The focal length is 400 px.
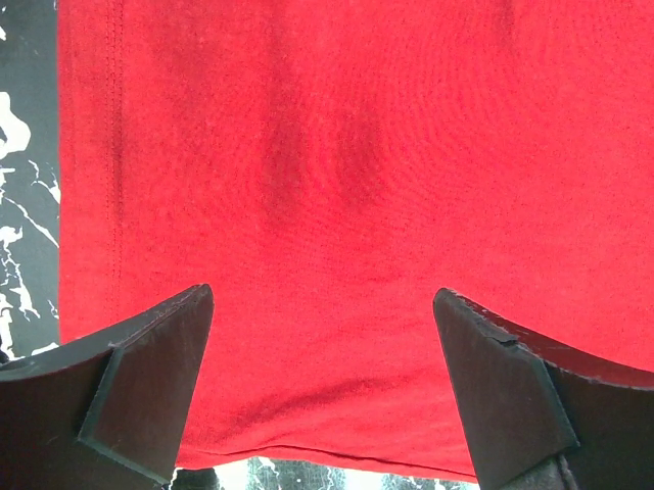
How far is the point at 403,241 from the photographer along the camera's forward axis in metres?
0.235

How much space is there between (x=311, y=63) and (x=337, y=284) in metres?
0.124

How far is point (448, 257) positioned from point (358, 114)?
0.098m

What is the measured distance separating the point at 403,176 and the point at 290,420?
0.172 metres

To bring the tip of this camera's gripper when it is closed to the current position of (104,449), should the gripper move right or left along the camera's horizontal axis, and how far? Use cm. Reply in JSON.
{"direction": "left", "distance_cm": 4.3}

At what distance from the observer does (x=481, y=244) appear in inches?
9.32

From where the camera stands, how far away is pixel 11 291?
23.5 centimetres

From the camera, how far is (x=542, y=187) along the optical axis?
0.229 metres

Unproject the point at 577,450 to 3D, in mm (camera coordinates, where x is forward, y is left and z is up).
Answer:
(67, -43, -35)

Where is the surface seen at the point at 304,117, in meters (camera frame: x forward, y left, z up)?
(0.214, 0.013, 0.070)

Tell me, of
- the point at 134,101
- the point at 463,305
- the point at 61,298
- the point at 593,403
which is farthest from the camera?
the point at 61,298

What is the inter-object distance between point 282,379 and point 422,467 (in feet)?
0.399

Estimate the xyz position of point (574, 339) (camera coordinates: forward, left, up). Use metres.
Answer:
(0.256, -0.160, -0.059)

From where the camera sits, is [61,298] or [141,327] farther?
[61,298]

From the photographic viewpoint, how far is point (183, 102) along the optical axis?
0.691 feet

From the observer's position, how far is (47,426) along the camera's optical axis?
63 mm

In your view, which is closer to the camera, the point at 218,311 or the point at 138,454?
the point at 138,454

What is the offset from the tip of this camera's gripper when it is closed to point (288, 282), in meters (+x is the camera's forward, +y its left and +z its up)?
(0.090, 0.022, -0.001)

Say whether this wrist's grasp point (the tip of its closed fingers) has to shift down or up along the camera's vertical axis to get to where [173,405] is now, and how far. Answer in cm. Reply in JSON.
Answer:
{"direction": "down", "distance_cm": 2.6}

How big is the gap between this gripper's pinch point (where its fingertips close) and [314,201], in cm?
9.1

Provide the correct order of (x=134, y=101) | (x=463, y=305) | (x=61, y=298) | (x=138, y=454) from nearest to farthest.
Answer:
(x=138, y=454), (x=463, y=305), (x=134, y=101), (x=61, y=298)

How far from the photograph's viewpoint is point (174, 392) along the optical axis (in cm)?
11.3

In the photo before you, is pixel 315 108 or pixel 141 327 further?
pixel 315 108

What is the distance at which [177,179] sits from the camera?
222 mm

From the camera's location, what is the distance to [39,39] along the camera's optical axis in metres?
0.200

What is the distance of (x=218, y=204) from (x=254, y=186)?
0.078 ft

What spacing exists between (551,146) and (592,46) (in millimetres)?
54
